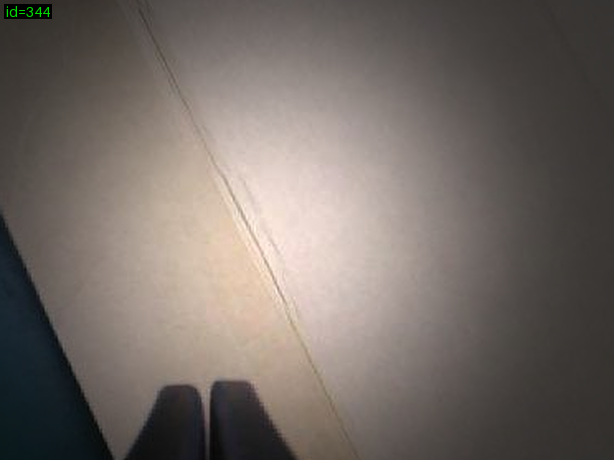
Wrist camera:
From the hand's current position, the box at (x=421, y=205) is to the right.
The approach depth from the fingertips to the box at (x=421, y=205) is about 23.4 cm.
